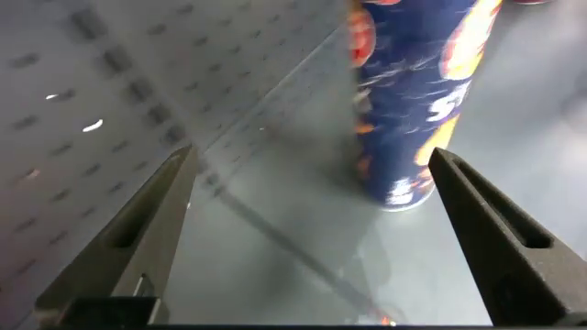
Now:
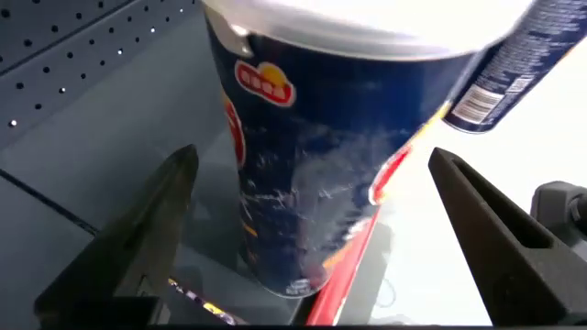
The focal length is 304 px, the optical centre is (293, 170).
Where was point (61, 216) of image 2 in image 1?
[280, 249]
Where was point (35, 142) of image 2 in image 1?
[251, 178]
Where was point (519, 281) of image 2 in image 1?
on the gripper
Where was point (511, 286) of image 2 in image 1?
on the gripper
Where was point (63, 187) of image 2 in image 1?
[278, 221]
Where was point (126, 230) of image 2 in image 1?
on the gripper
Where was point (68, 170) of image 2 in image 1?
[279, 206]
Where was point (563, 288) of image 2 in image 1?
on the gripper
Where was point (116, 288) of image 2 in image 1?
on the gripper
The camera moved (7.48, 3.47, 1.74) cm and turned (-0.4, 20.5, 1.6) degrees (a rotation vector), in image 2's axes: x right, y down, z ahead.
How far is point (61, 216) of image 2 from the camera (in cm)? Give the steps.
Same point in image 1: (280, 249)
Lens distortion: small
With the camera's turn undone = (280, 249) rotated by (0.4, -20.5, -1.6) degrees = (167, 255)
Shift in x = 167 − 61 = 106 px
Pixels from centre = 167 − 293 = -126 px
Depth = (focal length × move right − pixels from centre × move ahead) / shift = (304 × 7.48 − (-126) × 1.74) / 106 = (2273.92 − (-219.24)) / 106 = 2493.16 / 106 = 23.5 cm
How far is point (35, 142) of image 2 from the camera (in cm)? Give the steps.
Same point in image 1: (251, 178)
Lens distortion: small
With the camera's turn undone = (251, 178) rotated by (0.4, -20.5, -1.6) degrees = (129, 180)
Shift in x = 129 − 35 = 94 px
Pixels from centre = 129 − 293 = -164 px
Depth = (focal length × move right − pixels from centre × move ahead) / shift = (304 × 7.48 − (-164) × 1.74) / 94 = (2273.92 − (-285.36)) / 94 = 2559.28 / 94 = 27.2 cm
